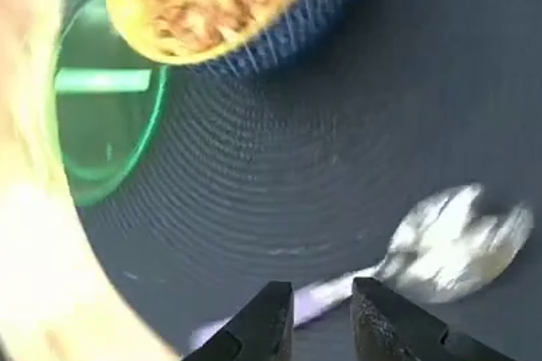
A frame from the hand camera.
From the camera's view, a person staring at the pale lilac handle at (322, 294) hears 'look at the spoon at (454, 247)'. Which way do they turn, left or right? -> right
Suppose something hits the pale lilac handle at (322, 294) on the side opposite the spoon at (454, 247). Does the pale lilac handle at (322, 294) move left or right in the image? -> right
